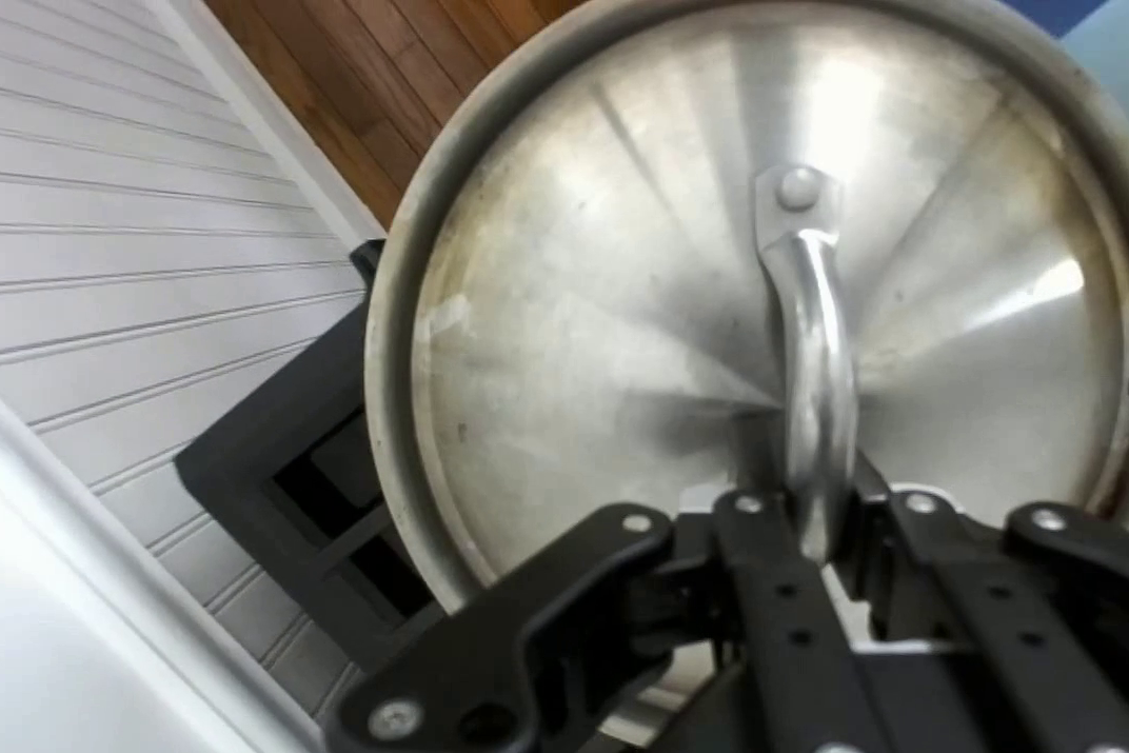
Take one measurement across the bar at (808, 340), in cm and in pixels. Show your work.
Physical size ≈ 8.2 cm
Edge pixels: (794, 167), (828, 561)
Size in the image = sqrt((828 - 794)^2 + (561 - 167)^2) = 395 px
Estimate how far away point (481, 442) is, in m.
0.192
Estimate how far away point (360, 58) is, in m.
1.214
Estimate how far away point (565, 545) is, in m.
0.115
